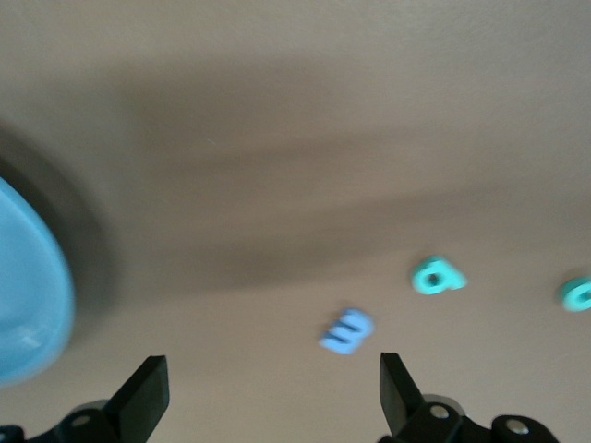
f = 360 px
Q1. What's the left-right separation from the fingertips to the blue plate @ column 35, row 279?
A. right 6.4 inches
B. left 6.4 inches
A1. B. left 6.4 inches

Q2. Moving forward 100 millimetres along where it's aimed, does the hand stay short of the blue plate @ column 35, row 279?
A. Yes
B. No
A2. B. No

